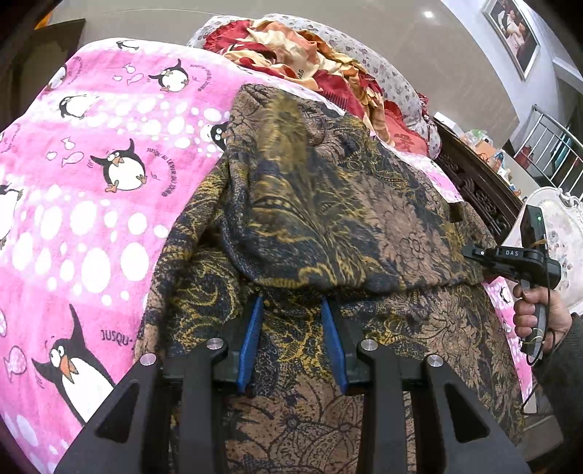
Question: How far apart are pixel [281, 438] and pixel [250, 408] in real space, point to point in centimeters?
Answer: approx. 2.1 cm

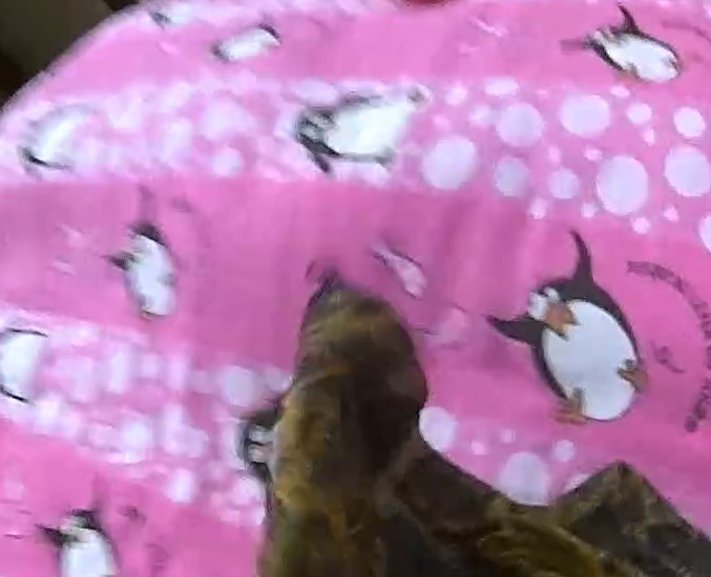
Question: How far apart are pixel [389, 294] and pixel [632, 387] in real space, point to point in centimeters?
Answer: approx. 8.7 cm

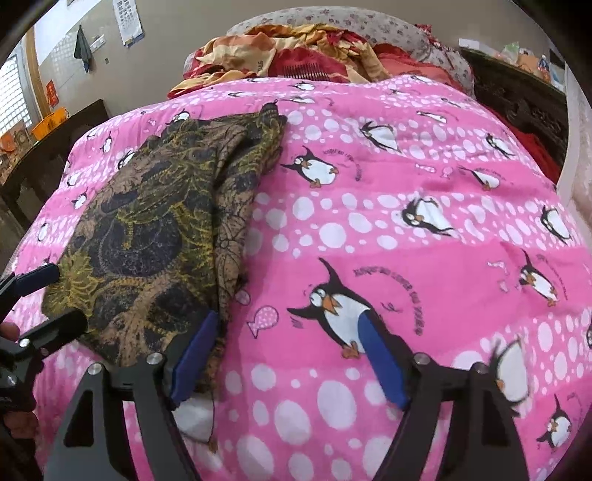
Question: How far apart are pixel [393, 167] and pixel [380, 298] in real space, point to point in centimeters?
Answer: approx. 14.4 cm

